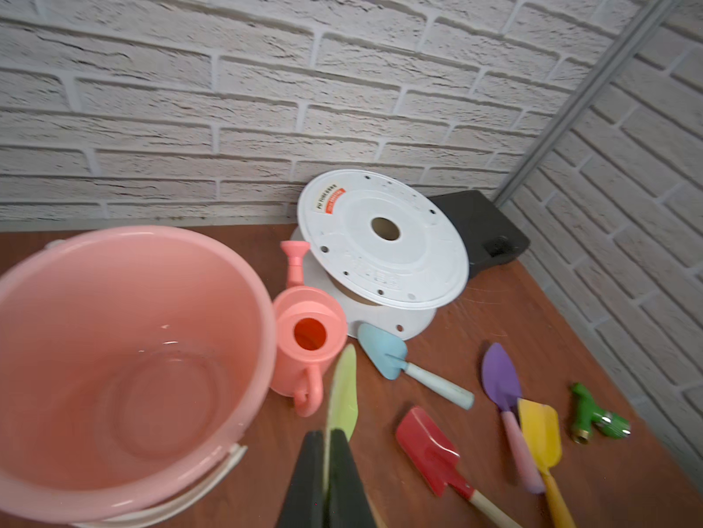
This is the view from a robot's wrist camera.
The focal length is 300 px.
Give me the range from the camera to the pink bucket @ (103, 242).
approximately 0.252 m
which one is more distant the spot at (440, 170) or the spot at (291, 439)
the spot at (440, 170)
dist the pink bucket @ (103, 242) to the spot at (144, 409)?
approximately 0.195 m
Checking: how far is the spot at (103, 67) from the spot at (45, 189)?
approximately 0.210 m
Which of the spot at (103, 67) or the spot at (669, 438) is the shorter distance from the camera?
the spot at (103, 67)
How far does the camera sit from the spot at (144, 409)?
approximately 0.325 m
